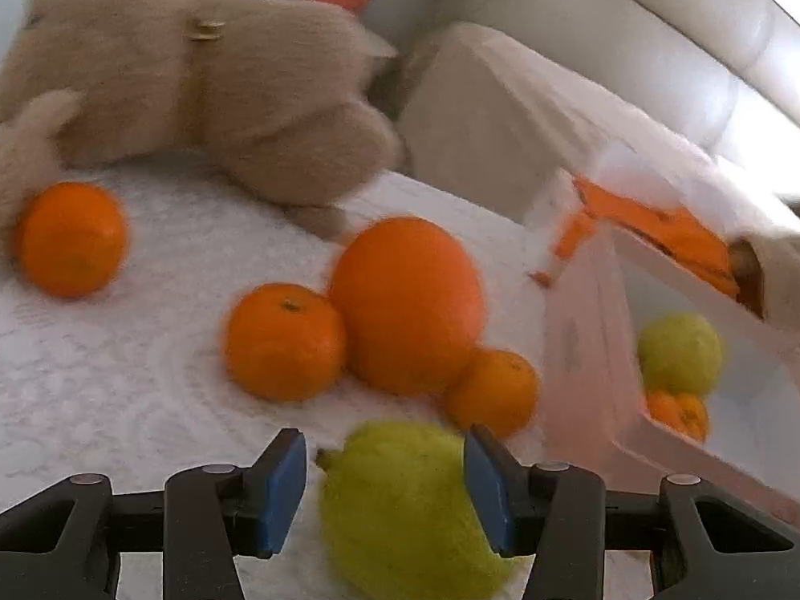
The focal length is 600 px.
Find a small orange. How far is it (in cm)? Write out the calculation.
Pixel: (284, 334)
Edge pixels: (223, 342), (345, 342)
Size in the image = 345 - 223 = 122 px
Actual size ~ 4.5 cm
Depth = focal length * actual size / size in the image = 600 * 4.5 / 122 = 22.1 cm
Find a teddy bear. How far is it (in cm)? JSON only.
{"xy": [115, 66], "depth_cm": 23.9}
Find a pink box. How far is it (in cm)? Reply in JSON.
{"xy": [774, 449], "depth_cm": 35.2}
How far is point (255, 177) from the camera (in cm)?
31.4
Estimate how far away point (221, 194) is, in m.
0.326
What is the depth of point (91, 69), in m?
0.235
